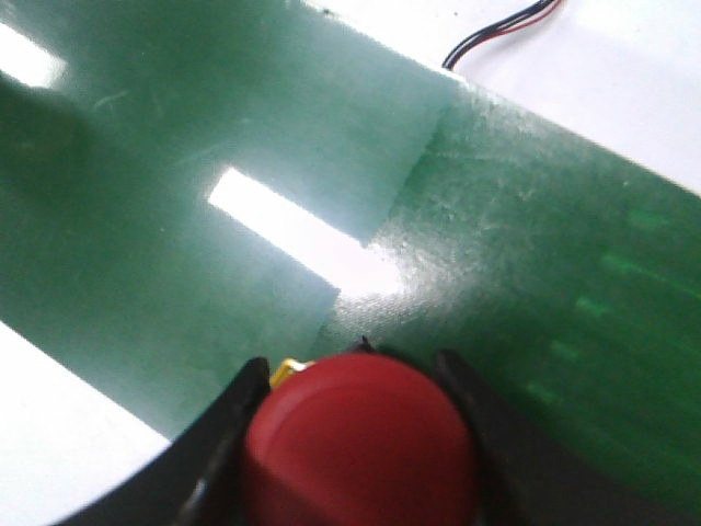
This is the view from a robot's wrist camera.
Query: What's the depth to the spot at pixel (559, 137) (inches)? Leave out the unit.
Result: 6.6
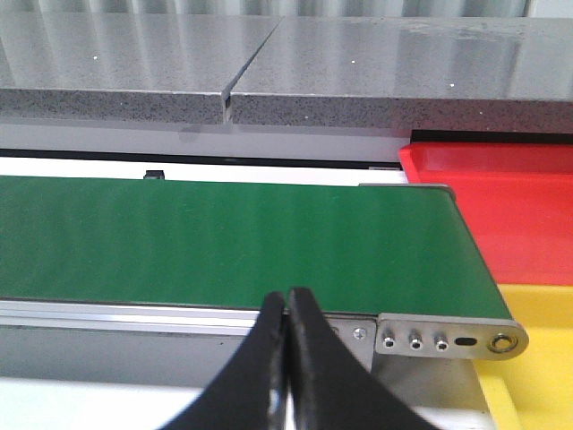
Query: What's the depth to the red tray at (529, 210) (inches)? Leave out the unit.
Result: 18.4
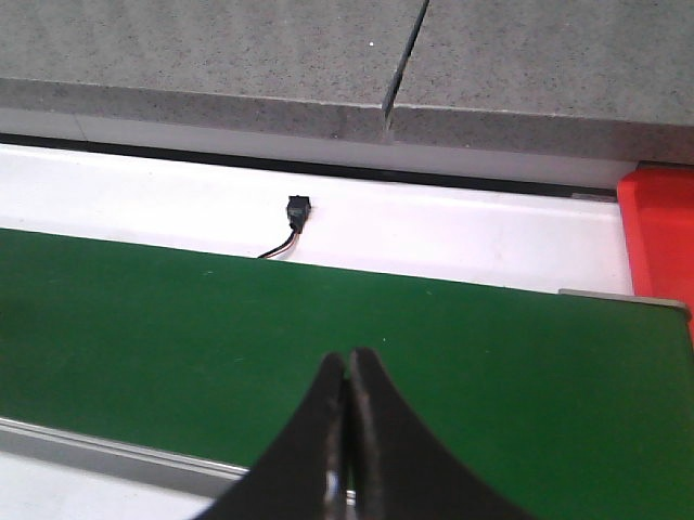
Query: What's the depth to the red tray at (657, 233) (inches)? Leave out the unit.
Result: 18.3
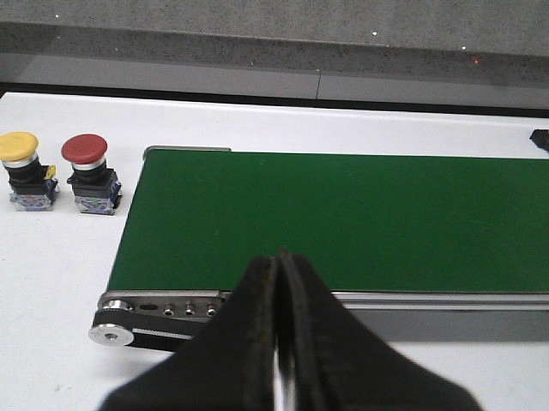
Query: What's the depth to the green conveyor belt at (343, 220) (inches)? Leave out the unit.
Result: 13.5
